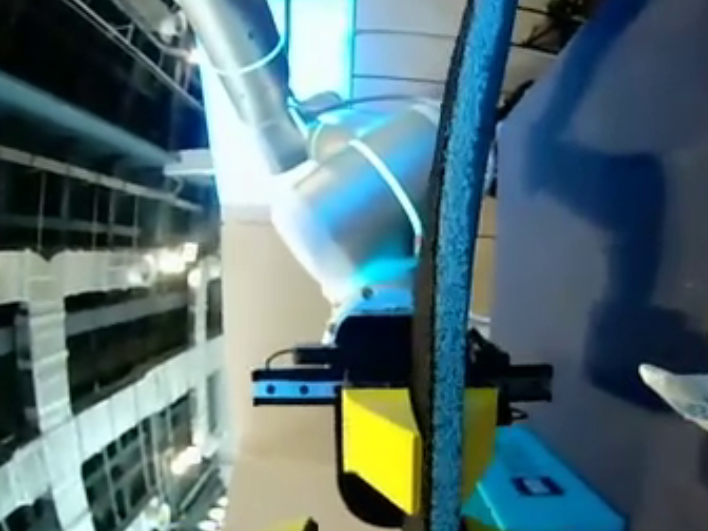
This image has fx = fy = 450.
Q: Give the depth of point x=411, y=163 relative to the camera. Use meters.
A: 0.34 metres
Q: Give me the depth of point x=232, y=239. Use meters.
A: 2.44 metres
Q: Please tell me the depth of point x=296, y=439 as seen from the camera. Use meters.
A: 2.56 metres
Q: Answer this for the image: point x=532, y=154 closer to the camera than point x=173, y=521?
A: Yes
Q: distance camera point x=106, y=188
Use meters.
A: 5.17 metres
Q: I'm checking: point x=194, y=237 further than 5 metres from the camera?
A: Yes
Q: Let me check the distance from point x=411, y=163 to point x=173, y=521. Use meters.
A: 7.10 metres
Q: Please estimate how far point x=232, y=239 lies from point x=106, y=188. Use meters.
A: 3.86 metres
